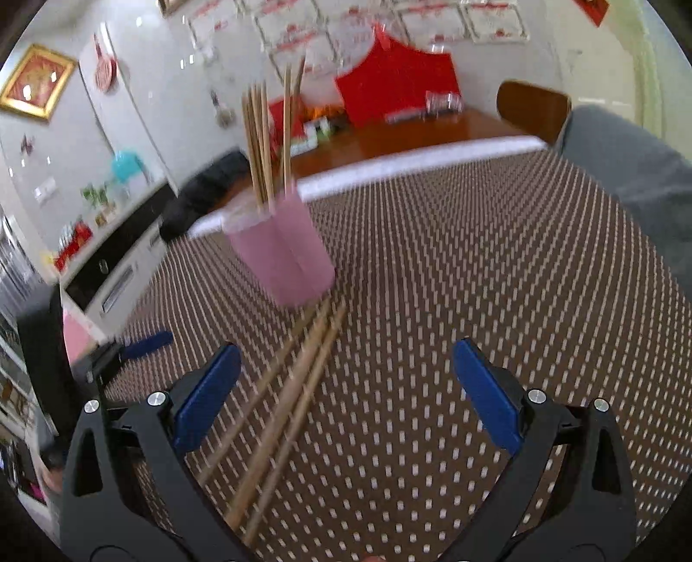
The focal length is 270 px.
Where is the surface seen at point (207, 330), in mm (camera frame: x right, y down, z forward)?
(-172, 79, 291)

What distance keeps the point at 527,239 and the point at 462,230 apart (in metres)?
0.075

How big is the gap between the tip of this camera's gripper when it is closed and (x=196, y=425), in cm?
8.3

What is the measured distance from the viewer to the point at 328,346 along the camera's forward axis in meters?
0.220

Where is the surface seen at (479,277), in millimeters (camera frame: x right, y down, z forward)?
(119, 10, 219)

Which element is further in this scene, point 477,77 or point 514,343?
point 477,77

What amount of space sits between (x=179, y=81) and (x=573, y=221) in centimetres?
150.5

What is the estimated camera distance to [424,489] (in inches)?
4.50

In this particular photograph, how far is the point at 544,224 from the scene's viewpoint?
23.3 centimetres

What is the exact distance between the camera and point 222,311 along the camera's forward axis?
0.308 meters

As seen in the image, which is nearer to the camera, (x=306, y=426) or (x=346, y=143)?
(x=306, y=426)

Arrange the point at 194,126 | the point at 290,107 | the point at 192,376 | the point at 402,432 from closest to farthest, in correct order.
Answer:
the point at 192,376 < the point at 402,432 < the point at 290,107 < the point at 194,126

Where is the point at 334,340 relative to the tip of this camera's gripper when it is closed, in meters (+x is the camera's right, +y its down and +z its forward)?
(-0.012, 0.028, 0.097)

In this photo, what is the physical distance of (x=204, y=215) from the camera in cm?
74.3

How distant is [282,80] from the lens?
2.939 ft

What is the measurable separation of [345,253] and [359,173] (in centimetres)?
22.9

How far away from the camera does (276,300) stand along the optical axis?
276mm

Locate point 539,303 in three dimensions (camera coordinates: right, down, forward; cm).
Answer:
(15.8, 3.0, 17.7)

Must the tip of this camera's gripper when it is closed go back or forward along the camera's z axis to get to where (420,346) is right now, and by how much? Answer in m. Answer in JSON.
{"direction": "forward", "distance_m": 0.064}

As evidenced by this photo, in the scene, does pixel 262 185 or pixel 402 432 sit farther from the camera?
pixel 262 185

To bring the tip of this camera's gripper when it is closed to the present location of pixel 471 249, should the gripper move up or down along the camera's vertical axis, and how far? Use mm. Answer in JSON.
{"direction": "up", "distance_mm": 54}

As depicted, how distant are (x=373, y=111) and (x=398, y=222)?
682 millimetres

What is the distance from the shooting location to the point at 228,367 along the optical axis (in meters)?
0.096

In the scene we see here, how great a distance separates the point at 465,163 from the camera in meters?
0.384

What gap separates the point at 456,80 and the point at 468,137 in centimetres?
42.1

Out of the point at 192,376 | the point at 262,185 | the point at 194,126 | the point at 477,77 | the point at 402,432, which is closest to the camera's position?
the point at 192,376

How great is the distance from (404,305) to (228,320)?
204 millimetres
